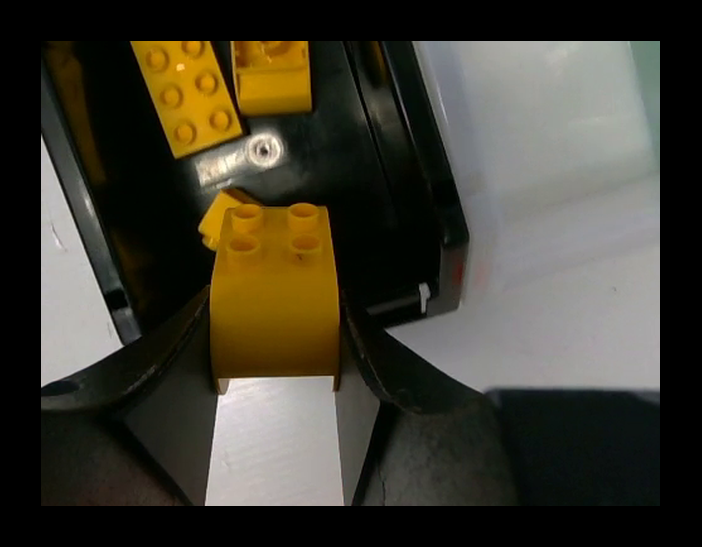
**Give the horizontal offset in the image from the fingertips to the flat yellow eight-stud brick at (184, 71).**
0.043 metres left

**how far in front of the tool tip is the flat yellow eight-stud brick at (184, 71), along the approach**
0.102 metres

